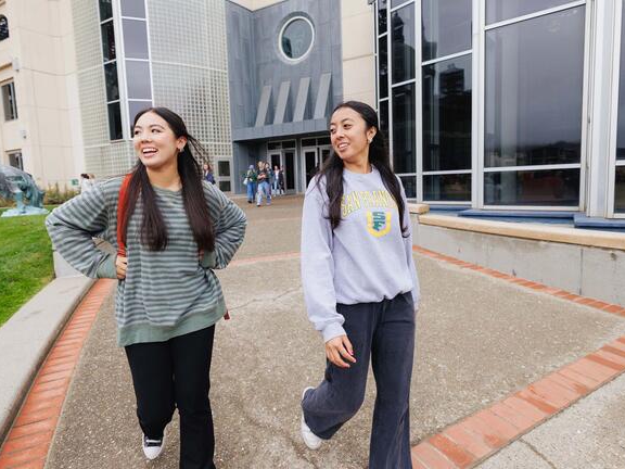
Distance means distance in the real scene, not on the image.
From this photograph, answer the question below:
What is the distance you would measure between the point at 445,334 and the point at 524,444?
157 cm

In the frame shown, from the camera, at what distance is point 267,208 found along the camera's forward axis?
15369 millimetres

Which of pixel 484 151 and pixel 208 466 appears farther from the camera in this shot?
pixel 484 151

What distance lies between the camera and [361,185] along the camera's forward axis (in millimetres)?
2039

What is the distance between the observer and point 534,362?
11.3ft

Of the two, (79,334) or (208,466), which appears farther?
(79,334)

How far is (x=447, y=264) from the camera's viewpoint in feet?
21.8

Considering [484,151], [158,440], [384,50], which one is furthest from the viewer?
[384,50]

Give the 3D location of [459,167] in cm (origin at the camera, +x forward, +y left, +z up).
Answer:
(831, -272, 124)

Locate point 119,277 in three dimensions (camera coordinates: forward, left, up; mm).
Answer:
(2008, 901, -200)

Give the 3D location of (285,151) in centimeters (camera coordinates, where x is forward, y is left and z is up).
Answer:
(2360, 146, 447)

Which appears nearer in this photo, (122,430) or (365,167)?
(365,167)

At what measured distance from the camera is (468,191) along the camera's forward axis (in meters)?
8.22

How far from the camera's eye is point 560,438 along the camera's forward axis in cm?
250

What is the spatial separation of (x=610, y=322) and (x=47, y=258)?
7.51 m

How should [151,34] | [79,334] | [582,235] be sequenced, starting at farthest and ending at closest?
[151,34]
[582,235]
[79,334]

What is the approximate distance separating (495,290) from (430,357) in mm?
2101

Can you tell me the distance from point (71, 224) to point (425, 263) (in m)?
5.51

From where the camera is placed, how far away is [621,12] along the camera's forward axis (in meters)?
5.80

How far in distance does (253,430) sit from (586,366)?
2.49 m

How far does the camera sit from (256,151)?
2437 centimetres

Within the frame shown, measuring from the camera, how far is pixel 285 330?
4.13m

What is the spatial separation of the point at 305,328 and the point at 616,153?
4907 millimetres
